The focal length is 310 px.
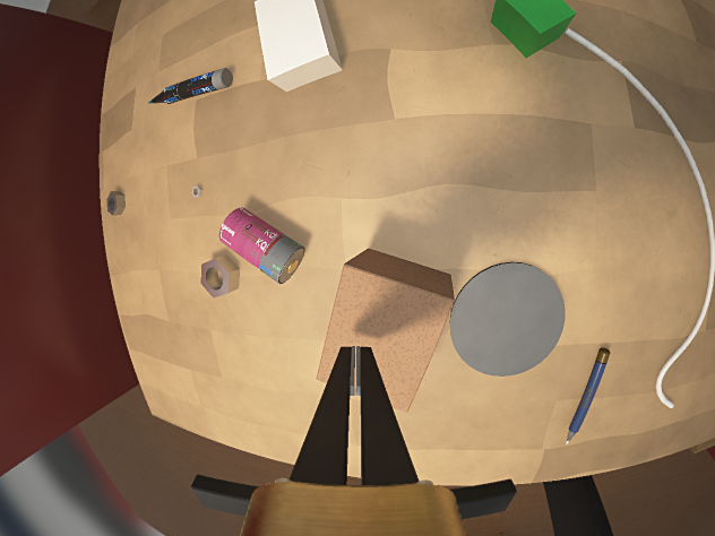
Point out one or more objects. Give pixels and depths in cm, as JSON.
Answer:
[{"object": "coaster", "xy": [507, 319], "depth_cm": 20.2}, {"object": "box", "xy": [389, 319], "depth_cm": 16.5}, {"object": "nut", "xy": [214, 279], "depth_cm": 25.9}, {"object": "pen", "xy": [588, 391], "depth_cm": 18.8}, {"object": "battery", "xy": [261, 244], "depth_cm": 20.9}, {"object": "block", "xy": [295, 35], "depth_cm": 17.1}]

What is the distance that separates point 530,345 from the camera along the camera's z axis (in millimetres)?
200

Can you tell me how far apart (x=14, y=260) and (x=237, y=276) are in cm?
39.4

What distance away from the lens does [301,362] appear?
0.260 m

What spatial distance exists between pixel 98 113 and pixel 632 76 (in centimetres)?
72.7

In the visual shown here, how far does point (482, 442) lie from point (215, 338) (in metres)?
0.278

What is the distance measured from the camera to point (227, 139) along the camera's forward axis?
23.4 centimetres

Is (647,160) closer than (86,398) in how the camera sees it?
Yes

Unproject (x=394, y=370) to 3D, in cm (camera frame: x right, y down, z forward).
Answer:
(2.1, 6.0, 17.1)

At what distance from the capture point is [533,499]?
1060 mm

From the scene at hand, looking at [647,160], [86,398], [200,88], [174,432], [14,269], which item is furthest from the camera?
[174,432]

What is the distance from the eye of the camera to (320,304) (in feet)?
0.794

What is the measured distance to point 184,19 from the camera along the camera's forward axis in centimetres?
21.9

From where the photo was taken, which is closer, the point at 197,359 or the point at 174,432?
the point at 197,359

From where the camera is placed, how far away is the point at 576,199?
0.572 ft

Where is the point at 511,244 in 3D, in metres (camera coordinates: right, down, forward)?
(0.108, -0.016, 0.194)

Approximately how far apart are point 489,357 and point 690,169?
0.245 m

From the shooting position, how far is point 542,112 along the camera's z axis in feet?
0.551
